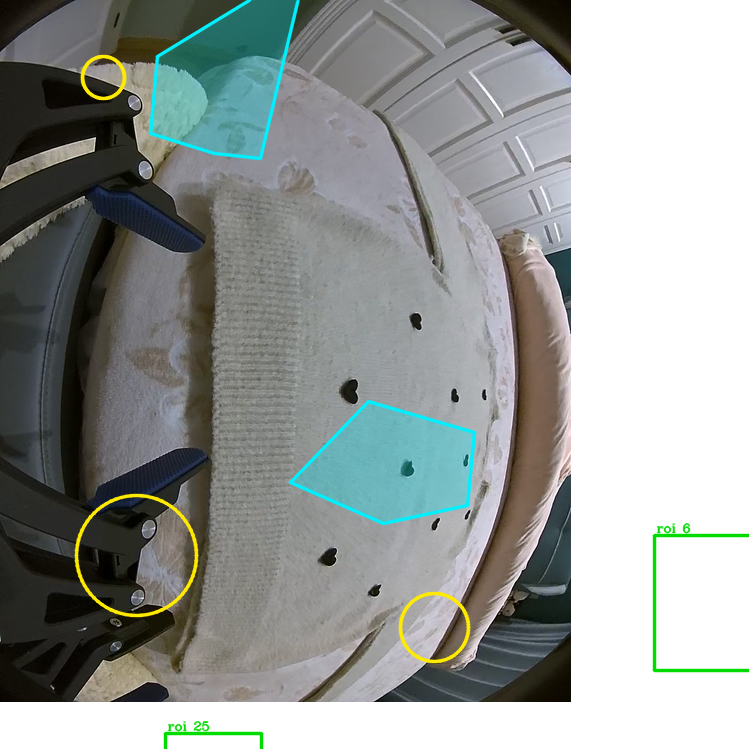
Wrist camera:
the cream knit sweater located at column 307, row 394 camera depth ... 19.4 centimetres
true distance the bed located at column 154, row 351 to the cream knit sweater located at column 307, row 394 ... 11.0 centimetres
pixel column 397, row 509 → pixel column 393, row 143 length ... 52.4 centimetres
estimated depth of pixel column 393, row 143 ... 32.0 centimetres
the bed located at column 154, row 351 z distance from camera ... 15.6 centimetres
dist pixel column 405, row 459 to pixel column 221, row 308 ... 22.6 centimetres
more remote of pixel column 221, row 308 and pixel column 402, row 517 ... Pixel column 402, row 517
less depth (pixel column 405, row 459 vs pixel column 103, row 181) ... Pixel column 103, row 181
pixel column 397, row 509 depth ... 22.9 centimetres
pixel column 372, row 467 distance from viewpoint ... 21.9 centimetres
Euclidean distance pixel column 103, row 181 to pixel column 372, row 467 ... 26.0 centimetres
